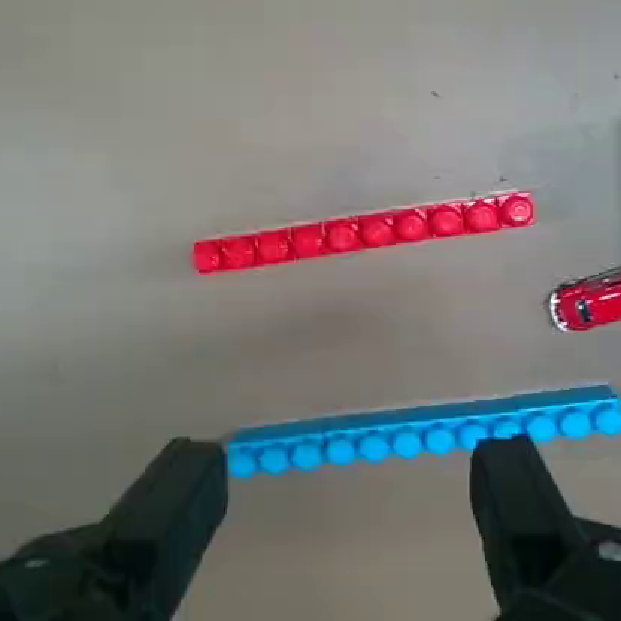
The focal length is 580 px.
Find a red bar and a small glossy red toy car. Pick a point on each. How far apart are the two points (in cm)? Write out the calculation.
Red bar: at (497, 211), depth ≈ 50.8 cm
Small glossy red toy car: at (587, 303), depth ≈ 53.3 cm
Offset in the image plane ≈ 12.1 cm
Depth offset = 53.3 − 50.8 = 2.5 cm
Straight-line distance = √(offset in the image plane² + depth offset²) = √(12.1² + 2.5²) = 12.4 cm
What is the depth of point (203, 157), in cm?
55.5
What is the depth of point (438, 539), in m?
0.606
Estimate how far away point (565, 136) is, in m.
0.540
